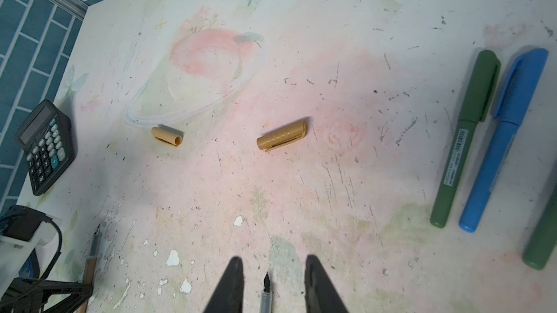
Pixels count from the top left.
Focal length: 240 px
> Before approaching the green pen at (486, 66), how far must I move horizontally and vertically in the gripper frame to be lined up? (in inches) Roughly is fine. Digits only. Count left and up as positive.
[-7, 2]
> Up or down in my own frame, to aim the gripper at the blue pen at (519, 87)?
up
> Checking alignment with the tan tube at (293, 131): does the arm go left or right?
right
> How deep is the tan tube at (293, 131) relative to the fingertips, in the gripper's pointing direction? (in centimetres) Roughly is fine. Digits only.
16
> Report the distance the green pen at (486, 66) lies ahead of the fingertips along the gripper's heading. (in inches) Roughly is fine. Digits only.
5
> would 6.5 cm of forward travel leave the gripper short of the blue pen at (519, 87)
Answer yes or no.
Yes.
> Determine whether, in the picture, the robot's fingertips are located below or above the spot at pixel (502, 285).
Above.
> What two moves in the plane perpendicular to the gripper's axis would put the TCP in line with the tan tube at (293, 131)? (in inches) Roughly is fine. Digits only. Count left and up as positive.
[-1, -1]
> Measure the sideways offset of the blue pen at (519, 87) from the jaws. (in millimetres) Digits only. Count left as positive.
-188
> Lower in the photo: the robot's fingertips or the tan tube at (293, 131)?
The robot's fingertips.
